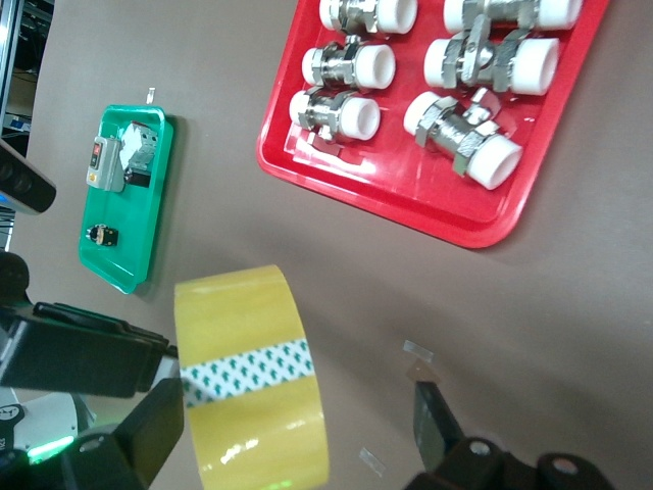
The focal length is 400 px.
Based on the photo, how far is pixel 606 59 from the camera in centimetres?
30.5

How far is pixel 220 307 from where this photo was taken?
0.180 metres

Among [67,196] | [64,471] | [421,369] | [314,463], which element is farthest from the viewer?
[67,196]

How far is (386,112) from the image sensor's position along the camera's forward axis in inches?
16.66

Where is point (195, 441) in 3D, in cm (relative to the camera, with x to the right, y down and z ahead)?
(-5.3, 7.7, 15.4)

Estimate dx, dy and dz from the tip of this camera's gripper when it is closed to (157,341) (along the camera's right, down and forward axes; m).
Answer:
(-0.091, -0.004, 0.069)

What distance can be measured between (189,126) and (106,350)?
53.2cm

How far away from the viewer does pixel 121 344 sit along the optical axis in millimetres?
214

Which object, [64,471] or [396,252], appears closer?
[64,471]

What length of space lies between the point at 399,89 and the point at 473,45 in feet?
0.376

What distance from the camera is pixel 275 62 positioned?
0.538m

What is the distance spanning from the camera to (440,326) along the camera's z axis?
375mm

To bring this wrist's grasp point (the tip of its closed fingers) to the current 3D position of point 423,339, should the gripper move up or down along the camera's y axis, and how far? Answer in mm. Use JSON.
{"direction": "down", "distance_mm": 30}

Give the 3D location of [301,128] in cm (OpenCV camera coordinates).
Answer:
(-3.4, -14.8, 49.5)

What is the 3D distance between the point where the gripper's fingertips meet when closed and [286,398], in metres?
0.008

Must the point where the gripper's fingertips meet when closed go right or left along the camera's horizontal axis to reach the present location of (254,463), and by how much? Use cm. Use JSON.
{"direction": "left", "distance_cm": 1.9}

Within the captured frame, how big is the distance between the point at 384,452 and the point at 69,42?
48.74 inches

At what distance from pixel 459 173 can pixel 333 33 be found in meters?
0.257

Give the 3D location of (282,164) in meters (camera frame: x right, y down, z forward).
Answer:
(-0.058, -0.100, 0.485)

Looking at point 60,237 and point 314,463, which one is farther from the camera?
point 60,237

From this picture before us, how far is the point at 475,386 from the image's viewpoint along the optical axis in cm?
35.1

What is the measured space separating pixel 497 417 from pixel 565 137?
0.242m

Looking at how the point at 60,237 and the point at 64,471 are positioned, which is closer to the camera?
the point at 64,471

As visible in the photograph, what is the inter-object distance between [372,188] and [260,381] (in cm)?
29.8

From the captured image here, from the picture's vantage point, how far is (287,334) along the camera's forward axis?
174 mm

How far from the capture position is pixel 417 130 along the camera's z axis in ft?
1.149

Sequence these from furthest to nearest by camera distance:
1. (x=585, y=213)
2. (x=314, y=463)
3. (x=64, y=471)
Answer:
(x=585, y=213), (x=314, y=463), (x=64, y=471)
